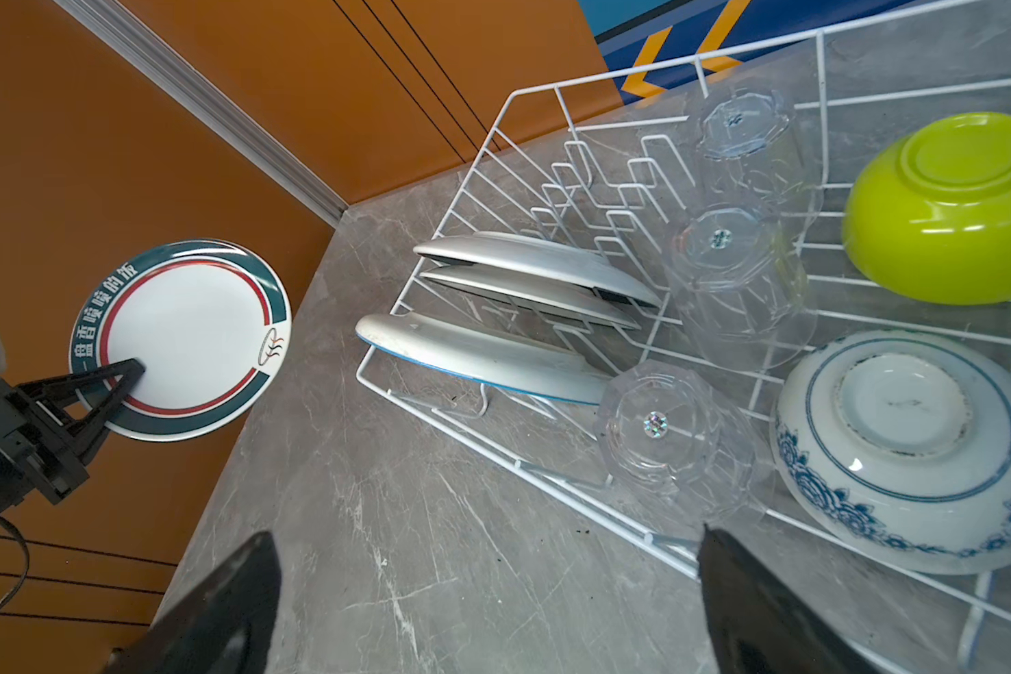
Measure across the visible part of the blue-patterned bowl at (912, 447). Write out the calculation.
Real size ≈ 10.4 cm
Opposite edges: (886, 561), (952, 341)
Size in the image = √((952 − 886)² + (561 − 341)²) = 230 px
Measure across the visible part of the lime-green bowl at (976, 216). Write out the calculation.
Real size ≈ 9.8 cm
Opposite edges: (961, 114), (982, 303)
Size in the image = √((982 − 961)² + (303 − 114)²) = 190 px
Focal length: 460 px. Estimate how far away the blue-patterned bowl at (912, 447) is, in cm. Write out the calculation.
Distance from the camera = focal length × real size / size in the image = 460 × 10.4 / 230 = 20.8 cm
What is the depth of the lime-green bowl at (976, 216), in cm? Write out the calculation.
Distance from the camera = focal length × real size / size in the image = 460 × 9.8 / 190 = 23.7 cm
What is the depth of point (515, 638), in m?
0.34
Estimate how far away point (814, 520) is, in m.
0.27
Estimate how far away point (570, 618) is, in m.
0.33
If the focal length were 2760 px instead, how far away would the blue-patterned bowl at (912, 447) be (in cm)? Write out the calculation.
Distance from the camera = focal length × real size / size in the image = 2760 × 10.4 / 230 = 124.8 cm
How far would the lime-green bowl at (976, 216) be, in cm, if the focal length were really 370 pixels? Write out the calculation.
Distance from the camera = focal length × real size / size in the image = 370 × 9.8 / 190 = 19.1 cm
